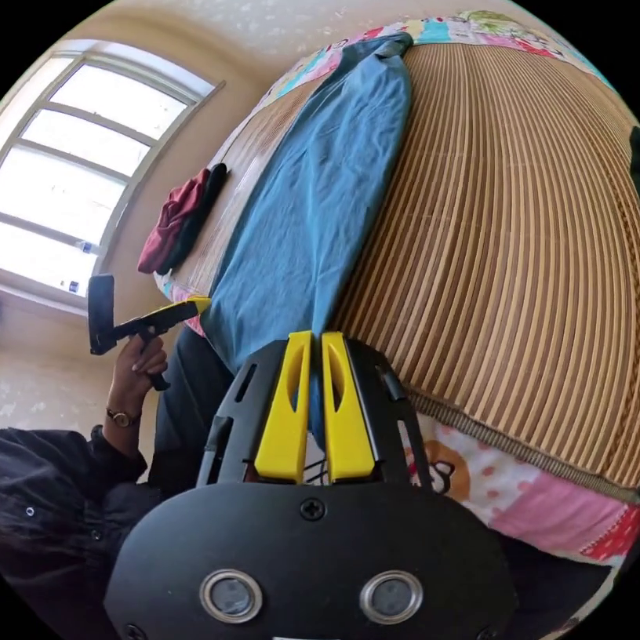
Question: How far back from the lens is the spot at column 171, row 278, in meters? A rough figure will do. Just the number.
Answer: 0.63

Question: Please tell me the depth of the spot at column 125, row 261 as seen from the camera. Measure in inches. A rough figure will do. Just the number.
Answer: 46

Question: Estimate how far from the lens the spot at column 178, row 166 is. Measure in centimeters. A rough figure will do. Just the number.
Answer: 116

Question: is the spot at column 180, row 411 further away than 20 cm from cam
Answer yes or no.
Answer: Yes.

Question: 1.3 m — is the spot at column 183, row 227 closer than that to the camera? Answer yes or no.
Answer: Yes.

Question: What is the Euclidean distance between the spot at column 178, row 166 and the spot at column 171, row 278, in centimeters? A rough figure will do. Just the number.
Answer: 121

